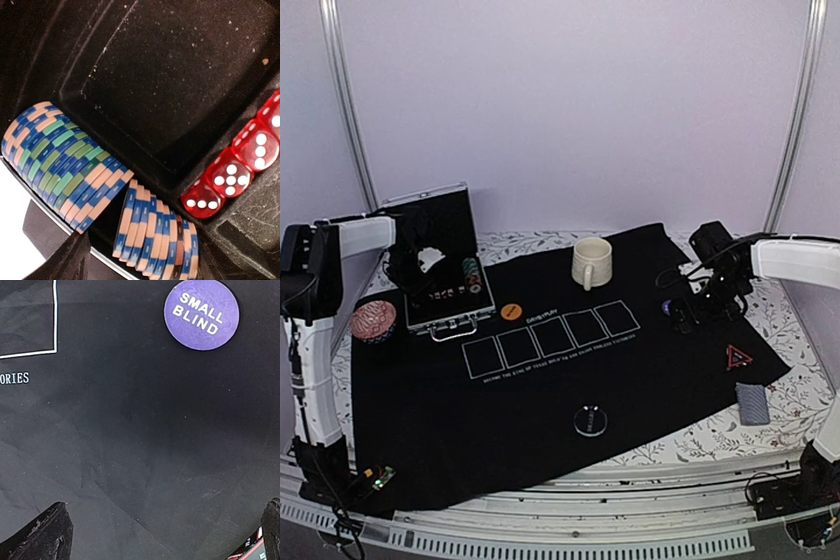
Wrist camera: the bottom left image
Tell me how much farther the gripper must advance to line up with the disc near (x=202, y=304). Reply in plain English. The approach depth from the fingertips to the disc near (x=202, y=304) is about 8.4 centimeters.
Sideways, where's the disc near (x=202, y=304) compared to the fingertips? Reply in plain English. The lateral move that lines the hand up with the disc near (x=202, y=304) is 2.2 centimeters to the right.
